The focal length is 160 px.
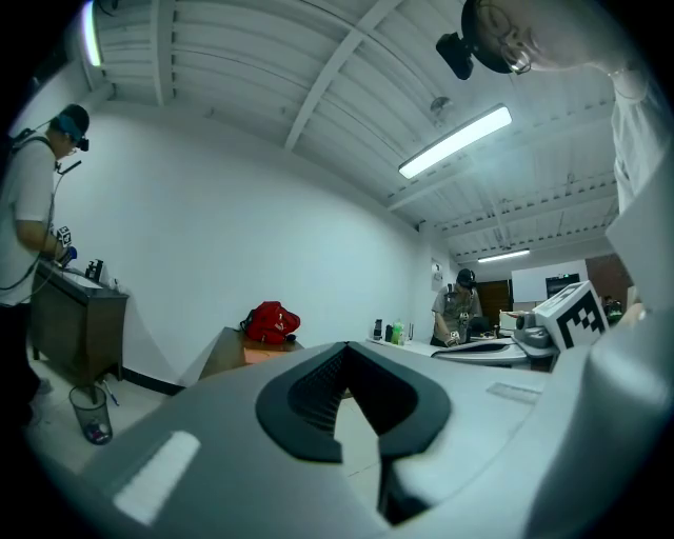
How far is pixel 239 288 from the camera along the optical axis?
116.4 centimetres

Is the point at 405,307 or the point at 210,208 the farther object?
the point at 405,307

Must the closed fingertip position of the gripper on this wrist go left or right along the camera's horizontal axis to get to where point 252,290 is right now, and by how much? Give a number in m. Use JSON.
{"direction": "left", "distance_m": 0.732}

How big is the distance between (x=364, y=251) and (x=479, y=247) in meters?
3.402

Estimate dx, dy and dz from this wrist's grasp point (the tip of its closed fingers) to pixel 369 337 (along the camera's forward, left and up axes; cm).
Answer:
(172.9, -35.5, -78.6)

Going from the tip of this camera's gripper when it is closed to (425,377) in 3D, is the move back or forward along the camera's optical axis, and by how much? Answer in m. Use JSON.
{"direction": "back", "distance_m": 0.050}

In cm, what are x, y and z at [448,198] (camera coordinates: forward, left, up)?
(203.5, -165.7, 108.0)

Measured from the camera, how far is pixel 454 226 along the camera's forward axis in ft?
8.785

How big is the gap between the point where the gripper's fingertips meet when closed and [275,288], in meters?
1.351

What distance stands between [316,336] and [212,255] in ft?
3.861

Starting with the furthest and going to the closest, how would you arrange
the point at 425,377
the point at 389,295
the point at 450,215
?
the point at 450,215, the point at 389,295, the point at 425,377

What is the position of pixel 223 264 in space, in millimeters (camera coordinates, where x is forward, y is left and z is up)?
(1114, 928, 34)

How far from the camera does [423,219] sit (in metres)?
2.682

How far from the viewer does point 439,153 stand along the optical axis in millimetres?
1098

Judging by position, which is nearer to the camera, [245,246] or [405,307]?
[245,246]

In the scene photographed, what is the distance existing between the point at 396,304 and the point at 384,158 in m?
1.950

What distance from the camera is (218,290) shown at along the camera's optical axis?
1.071 metres

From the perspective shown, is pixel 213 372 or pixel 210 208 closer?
pixel 213 372

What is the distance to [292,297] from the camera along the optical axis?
4.603 ft

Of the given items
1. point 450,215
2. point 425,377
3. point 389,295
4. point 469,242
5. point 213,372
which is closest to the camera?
point 425,377

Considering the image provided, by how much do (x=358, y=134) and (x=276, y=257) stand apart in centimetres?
154.9

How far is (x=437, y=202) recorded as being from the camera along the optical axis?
85.87 inches

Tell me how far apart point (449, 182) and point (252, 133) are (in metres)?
2.348

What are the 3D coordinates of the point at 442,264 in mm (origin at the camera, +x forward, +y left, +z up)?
(2804, -2030, 84)

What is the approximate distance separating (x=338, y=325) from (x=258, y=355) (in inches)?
43.89

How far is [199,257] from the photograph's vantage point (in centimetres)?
101.1

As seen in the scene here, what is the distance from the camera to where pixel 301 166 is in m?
1.605
